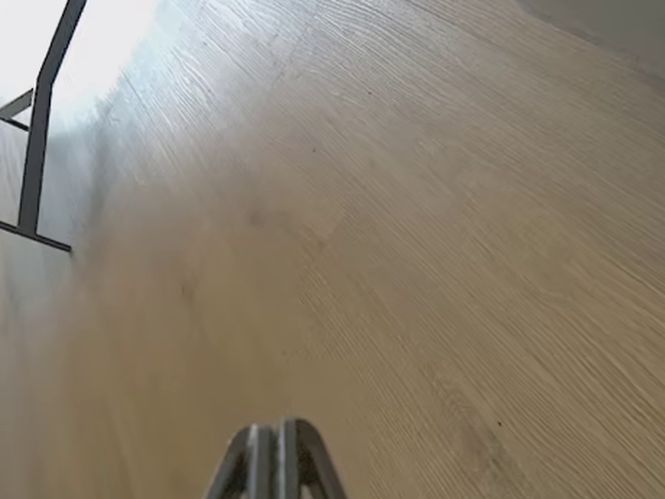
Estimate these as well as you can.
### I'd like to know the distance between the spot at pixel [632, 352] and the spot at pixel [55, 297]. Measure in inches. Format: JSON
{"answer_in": 49.1}

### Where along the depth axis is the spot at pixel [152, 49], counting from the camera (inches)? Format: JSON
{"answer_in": 56.4}

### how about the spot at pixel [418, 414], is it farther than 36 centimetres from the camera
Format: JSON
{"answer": true}

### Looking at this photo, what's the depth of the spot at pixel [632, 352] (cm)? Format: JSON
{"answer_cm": 50.9}

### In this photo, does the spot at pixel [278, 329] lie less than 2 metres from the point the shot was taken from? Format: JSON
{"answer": true}

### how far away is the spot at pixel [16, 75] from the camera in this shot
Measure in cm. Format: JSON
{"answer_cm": 235.6}

